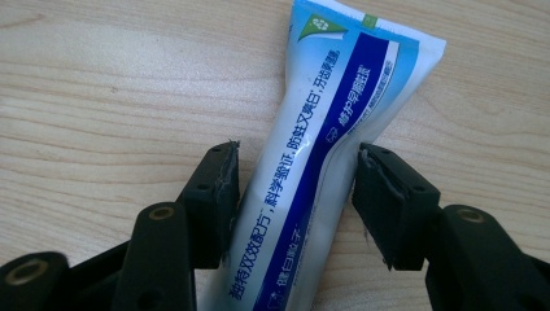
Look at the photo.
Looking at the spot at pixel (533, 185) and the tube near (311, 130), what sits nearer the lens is the tube near (311, 130).
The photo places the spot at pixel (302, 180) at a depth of eight centimetres.
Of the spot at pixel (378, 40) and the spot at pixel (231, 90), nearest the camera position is the spot at pixel (378, 40).
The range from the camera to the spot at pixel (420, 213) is seven centimetres.
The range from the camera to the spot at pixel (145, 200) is eleven centimetres.
